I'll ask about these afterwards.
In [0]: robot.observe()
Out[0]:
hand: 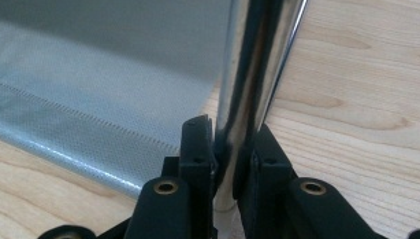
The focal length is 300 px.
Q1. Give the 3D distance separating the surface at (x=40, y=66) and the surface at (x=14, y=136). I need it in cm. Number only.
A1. 5.1

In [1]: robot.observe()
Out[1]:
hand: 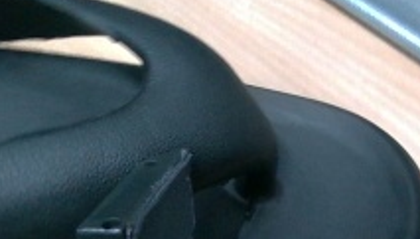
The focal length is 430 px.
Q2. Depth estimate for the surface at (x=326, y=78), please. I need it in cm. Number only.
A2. 19.1

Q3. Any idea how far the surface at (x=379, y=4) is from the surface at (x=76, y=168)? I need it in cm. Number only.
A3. 17.9

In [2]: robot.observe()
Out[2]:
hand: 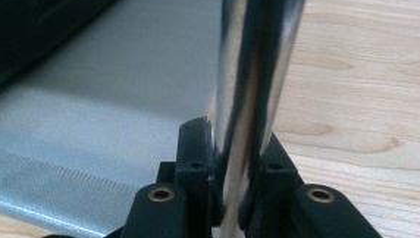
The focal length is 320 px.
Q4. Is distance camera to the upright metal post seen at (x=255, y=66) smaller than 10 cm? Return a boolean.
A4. true

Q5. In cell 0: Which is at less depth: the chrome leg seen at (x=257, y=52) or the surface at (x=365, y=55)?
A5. chrome leg seen at (x=257, y=52)

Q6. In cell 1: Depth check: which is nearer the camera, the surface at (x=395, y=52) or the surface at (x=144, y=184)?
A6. surface at (x=144, y=184)

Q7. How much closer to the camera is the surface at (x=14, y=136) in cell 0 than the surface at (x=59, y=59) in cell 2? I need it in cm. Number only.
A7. 7.4

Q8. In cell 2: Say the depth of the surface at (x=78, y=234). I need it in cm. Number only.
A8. 13.0

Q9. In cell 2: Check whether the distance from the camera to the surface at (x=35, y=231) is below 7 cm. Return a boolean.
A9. false

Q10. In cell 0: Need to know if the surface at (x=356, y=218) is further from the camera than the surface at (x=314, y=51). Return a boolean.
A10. false

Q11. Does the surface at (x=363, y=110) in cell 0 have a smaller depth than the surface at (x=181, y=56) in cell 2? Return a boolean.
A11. true

